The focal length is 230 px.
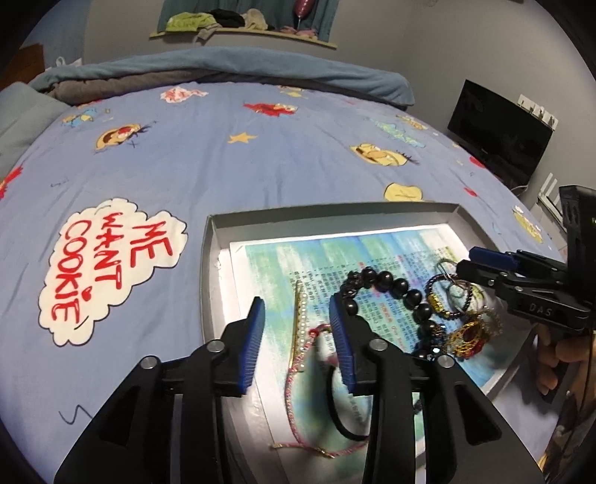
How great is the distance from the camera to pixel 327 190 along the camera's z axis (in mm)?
262

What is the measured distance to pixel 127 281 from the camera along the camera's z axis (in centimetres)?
13.5

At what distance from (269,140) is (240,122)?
9.9cm

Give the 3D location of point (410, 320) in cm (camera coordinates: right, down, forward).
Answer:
(8.8, 5.8, 15.9)

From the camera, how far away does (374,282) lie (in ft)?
0.575

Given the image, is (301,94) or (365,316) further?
(301,94)

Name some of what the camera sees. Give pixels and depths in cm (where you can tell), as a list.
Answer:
- grey tray [209,283]: 13.0 cm
- black bead bracelet [395,294]
- bed [261,168]: 27.5 cm
- printed sheet [298,261]: 18.0 cm
- gold pearl hair clip [299,319]: 14.7 cm

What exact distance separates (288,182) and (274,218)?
101 millimetres

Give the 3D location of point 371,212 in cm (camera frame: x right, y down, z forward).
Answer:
(6.8, -3.2, 20.3)

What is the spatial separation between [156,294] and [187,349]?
47 millimetres

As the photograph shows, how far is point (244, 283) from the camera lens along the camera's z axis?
0.158 meters

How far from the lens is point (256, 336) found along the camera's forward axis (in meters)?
0.096

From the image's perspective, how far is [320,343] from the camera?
13.7 centimetres

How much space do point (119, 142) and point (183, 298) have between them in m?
0.340

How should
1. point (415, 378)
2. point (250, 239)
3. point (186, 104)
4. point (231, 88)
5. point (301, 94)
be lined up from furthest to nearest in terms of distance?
point (301, 94), point (231, 88), point (186, 104), point (250, 239), point (415, 378)

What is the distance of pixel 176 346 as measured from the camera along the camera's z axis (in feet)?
0.390

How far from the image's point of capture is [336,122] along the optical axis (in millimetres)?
472

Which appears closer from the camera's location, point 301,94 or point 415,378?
point 415,378
